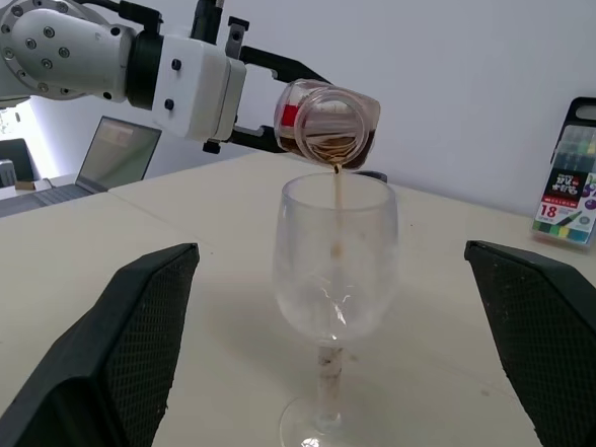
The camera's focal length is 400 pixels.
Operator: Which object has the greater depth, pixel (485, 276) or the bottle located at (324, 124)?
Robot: bottle located at (324, 124)
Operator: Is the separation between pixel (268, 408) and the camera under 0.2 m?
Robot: No
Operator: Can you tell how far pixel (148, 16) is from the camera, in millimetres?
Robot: 232
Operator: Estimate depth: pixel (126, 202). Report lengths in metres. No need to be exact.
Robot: 0.68
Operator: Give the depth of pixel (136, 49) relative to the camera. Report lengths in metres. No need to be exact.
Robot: 0.23
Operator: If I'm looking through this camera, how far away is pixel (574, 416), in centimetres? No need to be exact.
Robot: 7
